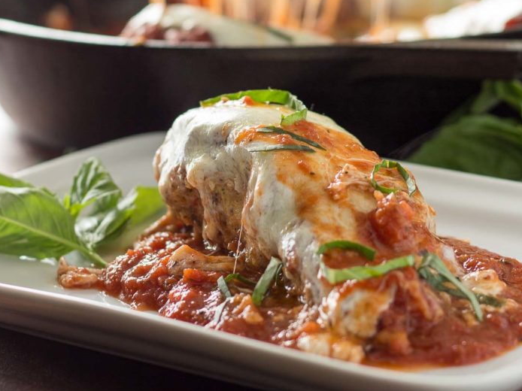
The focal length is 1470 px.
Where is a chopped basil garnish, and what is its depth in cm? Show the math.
Position in the image: (267, 98)
Edge pixels: (201, 100), (307, 109)
Span in pixels = √((307 - 201)² + (109 - 100)²) = 106 px
Physical span ≈ 3.3 cm
Distance = focal length · physical span / span in pixels = 1470 · 3.3 / 106 = 45.8 cm
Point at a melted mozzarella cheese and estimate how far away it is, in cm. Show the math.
Position in the image: (275, 197)
Edge pixels: (174, 125), (391, 289)
Span in pixels = √((391 - 174)² + (289 - 125)²) = 272 px
Physical span ≈ 7.8 cm
Distance = focal length · physical span / span in pixels = 1470 · 7.8 / 272 = 42.2 cm
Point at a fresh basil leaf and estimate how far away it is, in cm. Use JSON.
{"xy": [481, 148], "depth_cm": 55.5}
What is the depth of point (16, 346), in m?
0.428
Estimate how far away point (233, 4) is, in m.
0.794
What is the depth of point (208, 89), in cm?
55.0
